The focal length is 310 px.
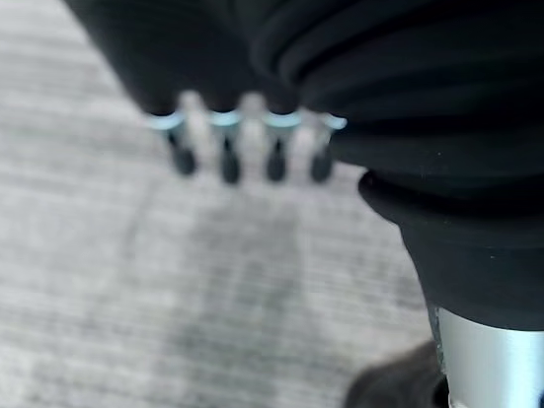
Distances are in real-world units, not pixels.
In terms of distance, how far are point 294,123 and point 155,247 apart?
7.86 inches

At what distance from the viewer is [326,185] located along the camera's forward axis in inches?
11.61

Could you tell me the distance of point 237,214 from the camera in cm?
28.9

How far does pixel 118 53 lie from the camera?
0.291 feet

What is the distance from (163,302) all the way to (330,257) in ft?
0.497

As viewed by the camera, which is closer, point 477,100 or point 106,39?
point 477,100

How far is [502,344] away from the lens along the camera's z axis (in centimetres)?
8.3

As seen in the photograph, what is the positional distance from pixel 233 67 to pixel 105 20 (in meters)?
0.034

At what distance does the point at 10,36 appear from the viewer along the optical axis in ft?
1.229

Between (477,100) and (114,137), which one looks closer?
(477,100)

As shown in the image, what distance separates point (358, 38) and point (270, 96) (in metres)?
0.054

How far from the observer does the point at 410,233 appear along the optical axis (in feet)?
0.274

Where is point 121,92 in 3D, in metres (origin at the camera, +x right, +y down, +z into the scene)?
(-0.161, -0.119, 0.343)

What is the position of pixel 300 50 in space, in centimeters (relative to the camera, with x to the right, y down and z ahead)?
(0.6, -3.2, 6.9)

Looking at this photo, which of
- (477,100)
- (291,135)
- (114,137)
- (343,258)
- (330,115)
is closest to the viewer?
(477,100)

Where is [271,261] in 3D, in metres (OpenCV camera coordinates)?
(-0.001, 0.052, 0.272)

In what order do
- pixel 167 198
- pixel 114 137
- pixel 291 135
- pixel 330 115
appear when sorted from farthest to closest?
pixel 114 137 → pixel 167 198 → pixel 291 135 → pixel 330 115

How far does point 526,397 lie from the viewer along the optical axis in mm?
87

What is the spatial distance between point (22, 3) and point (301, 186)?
417 mm

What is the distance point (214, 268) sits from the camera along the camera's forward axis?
271 mm

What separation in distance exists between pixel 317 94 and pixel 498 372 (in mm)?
94

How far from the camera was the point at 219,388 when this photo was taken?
237 mm

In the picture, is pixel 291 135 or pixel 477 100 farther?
pixel 291 135
